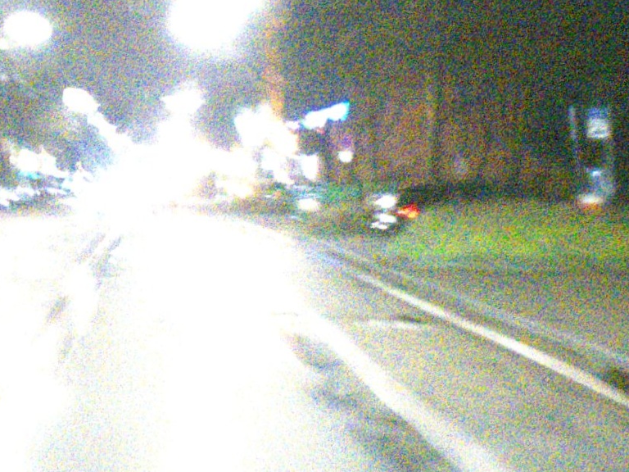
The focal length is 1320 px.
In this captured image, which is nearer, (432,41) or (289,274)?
(289,274)

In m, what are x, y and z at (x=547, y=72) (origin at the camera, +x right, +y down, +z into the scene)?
(7.12, -4.81, 41.37)

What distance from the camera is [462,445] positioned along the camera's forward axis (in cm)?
792

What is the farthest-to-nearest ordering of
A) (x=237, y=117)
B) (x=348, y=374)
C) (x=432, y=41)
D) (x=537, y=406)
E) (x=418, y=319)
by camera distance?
(x=237, y=117) > (x=432, y=41) > (x=418, y=319) > (x=348, y=374) > (x=537, y=406)

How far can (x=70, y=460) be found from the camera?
7.22 m

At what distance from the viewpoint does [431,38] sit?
131ft

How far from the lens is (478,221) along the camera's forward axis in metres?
24.1

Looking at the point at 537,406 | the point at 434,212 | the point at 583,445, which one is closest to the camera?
the point at 583,445

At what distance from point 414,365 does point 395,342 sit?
157 centimetres

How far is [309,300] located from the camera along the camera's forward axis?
16857 millimetres

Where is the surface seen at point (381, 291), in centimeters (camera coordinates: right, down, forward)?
(90, 72, 1819)

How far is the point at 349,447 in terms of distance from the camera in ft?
25.5

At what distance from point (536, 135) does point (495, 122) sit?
31.6 m

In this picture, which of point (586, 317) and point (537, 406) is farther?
point (586, 317)

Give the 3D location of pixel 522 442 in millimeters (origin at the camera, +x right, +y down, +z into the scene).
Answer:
(1237, 1182, 8160)

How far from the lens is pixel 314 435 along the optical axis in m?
8.01

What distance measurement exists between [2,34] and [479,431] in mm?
56449

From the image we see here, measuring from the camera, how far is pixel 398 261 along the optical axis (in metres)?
24.1

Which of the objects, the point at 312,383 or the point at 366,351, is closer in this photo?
the point at 312,383

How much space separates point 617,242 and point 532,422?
1484 centimetres

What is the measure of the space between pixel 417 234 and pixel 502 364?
13157 mm

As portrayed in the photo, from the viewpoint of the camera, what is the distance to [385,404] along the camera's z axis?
30.8 ft

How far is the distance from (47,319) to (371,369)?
452 cm
